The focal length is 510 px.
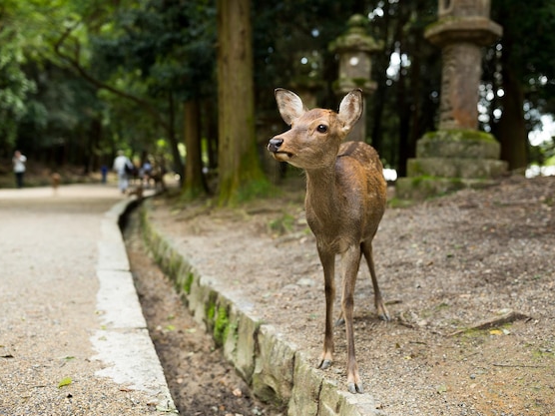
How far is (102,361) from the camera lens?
11.7 feet

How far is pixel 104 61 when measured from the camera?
609 inches

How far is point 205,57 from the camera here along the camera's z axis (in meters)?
12.5

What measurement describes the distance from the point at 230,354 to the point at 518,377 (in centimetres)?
251

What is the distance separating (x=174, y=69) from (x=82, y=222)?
4.49m

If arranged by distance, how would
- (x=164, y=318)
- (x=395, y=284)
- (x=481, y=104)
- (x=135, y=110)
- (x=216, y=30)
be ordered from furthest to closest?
(x=135, y=110) → (x=481, y=104) → (x=216, y=30) → (x=164, y=318) → (x=395, y=284)

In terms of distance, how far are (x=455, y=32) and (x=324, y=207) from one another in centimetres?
679

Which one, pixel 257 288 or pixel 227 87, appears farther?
pixel 227 87

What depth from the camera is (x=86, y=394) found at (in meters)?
3.06

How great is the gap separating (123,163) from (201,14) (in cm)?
868

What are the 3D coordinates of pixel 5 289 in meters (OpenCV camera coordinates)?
(-2.80, 0.84, 5.31)

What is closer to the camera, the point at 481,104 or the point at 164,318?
the point at 164,318

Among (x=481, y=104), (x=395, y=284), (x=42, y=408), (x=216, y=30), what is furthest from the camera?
(x=481, y=104)

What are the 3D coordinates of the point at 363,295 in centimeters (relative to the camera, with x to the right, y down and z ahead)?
(76, 78, 451)

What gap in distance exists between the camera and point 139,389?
314 centimetres

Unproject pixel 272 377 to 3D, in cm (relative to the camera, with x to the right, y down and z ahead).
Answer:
(-4, 124, 373)

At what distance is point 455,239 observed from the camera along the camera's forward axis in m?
5.65

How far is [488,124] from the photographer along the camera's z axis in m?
18.2

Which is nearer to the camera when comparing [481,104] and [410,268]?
[410,268]

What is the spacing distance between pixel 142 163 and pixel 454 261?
34.2 meters

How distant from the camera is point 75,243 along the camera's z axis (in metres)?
8.33

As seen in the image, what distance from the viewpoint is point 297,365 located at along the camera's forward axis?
3381mm

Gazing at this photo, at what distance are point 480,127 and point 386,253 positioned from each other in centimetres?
1461
